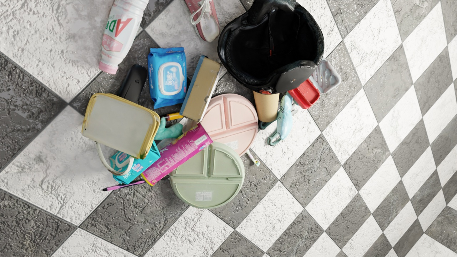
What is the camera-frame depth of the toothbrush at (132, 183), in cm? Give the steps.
Opposite edges: (101, 190), (169, 176)
Physical span parallel to the image plane ~ 19.6 cm
Span in the image = sqrt((169 - 101)**2 + (190 - 176)**2) = 69 px
Focal length ~ 330 px
Depth = focal length * physical span / span in the image = 330 * 19.6 / 69 = 93.7 cm
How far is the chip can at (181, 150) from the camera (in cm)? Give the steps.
Opposite edges: (143, 177), (206, 131)
Physical span parallel to the image plane ~ 21.8 cm
Span in the image = sqrt((206 - 143)**2 + (177 - 131)**2) = 78 px
Depth = focal length * physical span / span in the image = 330 * 21.8 / 78 = 92.2 cm
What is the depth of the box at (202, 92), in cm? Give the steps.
Opposite edges: (212, 60), (190, 118)
Physical span parallel to the image plane ~ 16.8 cm
Span in the image = sqrt((212 - 190)**2 + (118 - 60)**2) = 62 px
Depth = focal length * physical span / span in the image = 330 * 16.8 / 62 = 89.4 cm
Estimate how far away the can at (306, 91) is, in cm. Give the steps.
Opposite edges: (294, 88), (310, 107)
Physical span parallel to the image plane ~ 8.2 cm
Span in the image = sqrt((310 - 294)**2 + (107 - 88)**2) = 25 px
Depth = focal length * physical span / span in the image = 330 * 8.2 / 25 = 108.2 cm
